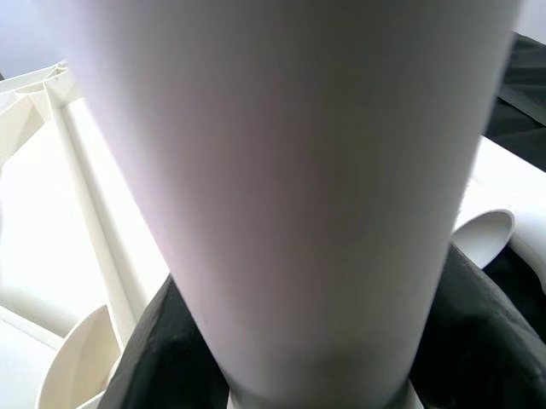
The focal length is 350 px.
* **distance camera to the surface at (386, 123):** 4.3 centimetres
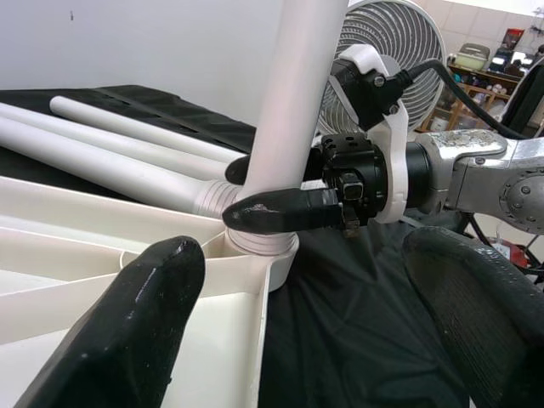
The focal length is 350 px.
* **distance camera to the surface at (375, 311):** 25.8 centimetres
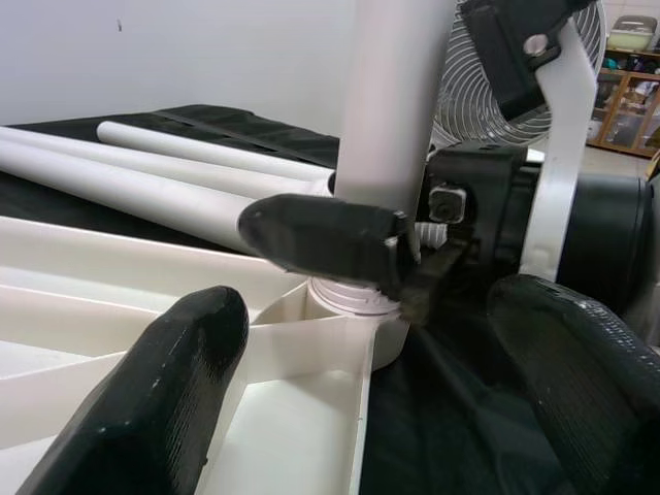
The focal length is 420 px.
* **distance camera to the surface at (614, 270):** 11.5 centimetres
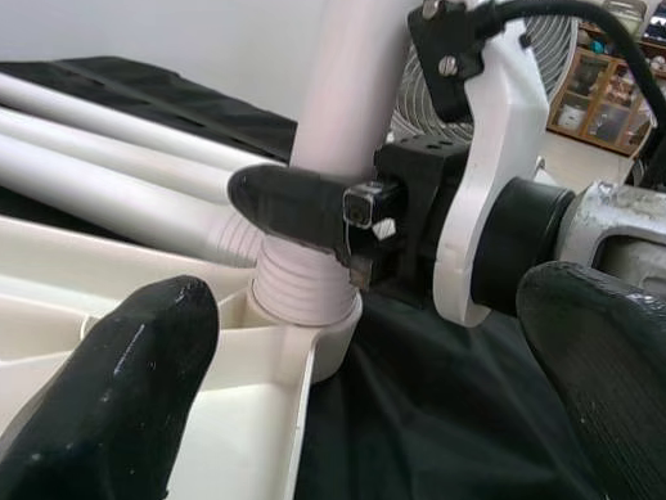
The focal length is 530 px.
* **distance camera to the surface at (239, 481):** 19.3 centimetres
